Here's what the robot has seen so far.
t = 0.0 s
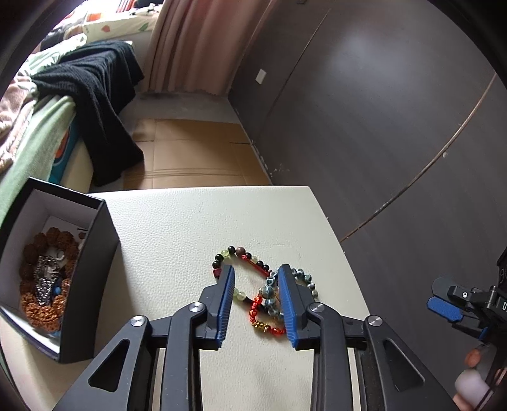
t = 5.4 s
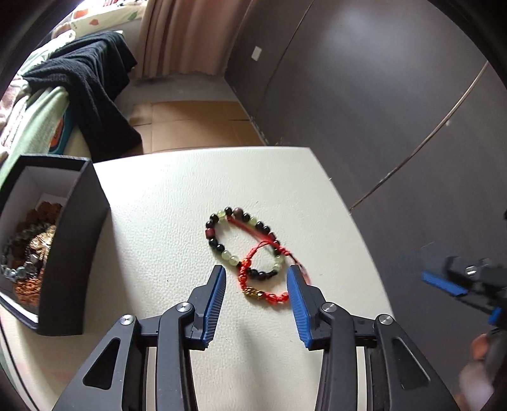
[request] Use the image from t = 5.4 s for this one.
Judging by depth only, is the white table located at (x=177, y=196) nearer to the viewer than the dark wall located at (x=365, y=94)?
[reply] Yes
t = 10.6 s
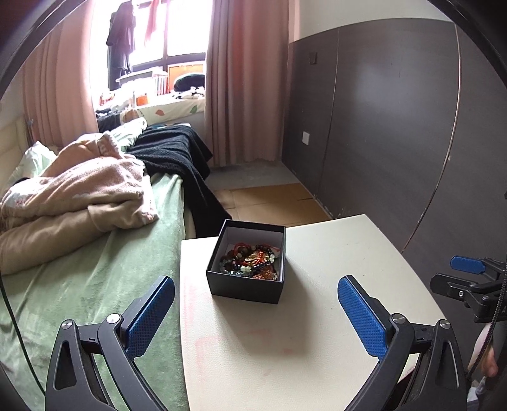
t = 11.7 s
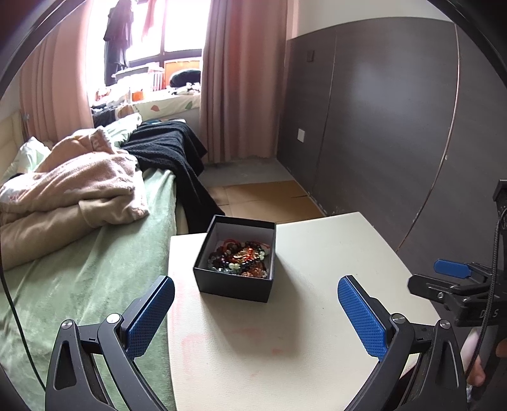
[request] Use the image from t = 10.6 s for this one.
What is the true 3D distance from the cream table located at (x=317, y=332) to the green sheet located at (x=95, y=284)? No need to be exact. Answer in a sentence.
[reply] The Euclidean distance from the cream table located at (x=317, y=332) to the green sheet located at (x=95, y=284) measures 38 cm.
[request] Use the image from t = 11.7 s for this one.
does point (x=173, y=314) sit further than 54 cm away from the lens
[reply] No
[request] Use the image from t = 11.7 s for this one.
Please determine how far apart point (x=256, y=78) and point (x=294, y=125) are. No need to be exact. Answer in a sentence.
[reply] Taking depth into account, point (x=256, y=78) and point (x=294, y=125) are 49 cm apart.
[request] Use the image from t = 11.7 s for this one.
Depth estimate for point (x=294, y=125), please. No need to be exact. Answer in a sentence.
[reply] Judging by eye, point (x=294, y=125) is 136 cm from the camera.
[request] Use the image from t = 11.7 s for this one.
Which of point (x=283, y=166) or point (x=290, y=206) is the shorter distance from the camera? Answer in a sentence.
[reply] Of point (x=283, y=166) and point (x=290, y=206), the lower depth value goes to point (x=290, y=206).
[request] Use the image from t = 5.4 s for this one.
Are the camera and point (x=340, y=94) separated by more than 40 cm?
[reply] Yes
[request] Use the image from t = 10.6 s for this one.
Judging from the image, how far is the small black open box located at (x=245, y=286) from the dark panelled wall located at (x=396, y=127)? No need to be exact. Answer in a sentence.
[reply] The distance from the small black open box located at (x=245, y=286) to the dark panelled wall located at (x=396, y=127) is 81 cm.
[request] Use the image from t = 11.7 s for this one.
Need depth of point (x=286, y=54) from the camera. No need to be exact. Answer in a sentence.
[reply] The z-distance from the camera to point (x=286, y=54) is 114 cm.
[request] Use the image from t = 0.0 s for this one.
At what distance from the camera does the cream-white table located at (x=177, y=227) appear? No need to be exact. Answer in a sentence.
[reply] The cream-white table located at (x=177, y=227) has a depth from the camera of 18 cm.
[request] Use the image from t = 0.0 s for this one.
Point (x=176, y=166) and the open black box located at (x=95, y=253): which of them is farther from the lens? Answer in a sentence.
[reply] Of the pair point (x=176, y=166) and the open black box located at (x=95, y=253), the one farther out is point (x=176, y=166).
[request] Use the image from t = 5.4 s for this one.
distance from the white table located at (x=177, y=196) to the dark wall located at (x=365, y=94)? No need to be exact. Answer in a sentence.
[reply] The Euclidean distance from the white table located at (x=177, y=196) to the dark wall located at (x=365, y=94) measures 61 cm.
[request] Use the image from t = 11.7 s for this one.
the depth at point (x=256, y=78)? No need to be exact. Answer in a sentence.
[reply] From the lens, point (x=256, y=78) is about 124 cm away.
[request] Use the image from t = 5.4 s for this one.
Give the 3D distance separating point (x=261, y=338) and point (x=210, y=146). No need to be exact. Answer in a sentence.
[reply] The 3D distance between point (x=261, y=338) and point (x=210, y=146) comes to 85 cm.
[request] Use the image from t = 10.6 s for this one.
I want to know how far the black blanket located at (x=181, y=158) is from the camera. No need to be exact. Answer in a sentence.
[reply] The z-distance from the camera to the black blanket located at (x=181, y=158) is 67 cm.
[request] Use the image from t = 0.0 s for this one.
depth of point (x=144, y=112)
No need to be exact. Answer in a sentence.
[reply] Looking through the camera, point (x=144, y=112) is about 94 cm away.
